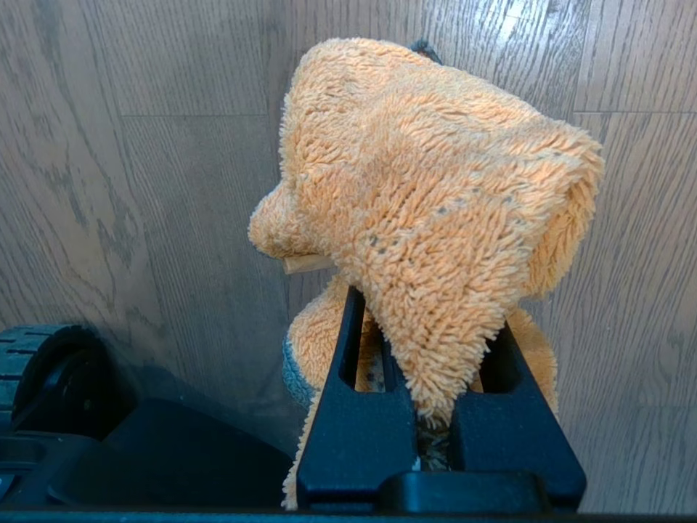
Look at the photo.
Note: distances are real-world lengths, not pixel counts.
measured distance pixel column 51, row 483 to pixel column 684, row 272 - 542 millimetres
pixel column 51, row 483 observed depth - 336 millimetres
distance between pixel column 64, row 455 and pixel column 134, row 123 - 264 millimetres
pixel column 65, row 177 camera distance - 432 millimetres
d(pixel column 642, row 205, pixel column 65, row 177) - 507 millimetres
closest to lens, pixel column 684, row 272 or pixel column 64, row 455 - Pixel column 64, row 455
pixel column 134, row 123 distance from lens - 407 millimetres
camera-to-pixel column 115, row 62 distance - 388 millimetres
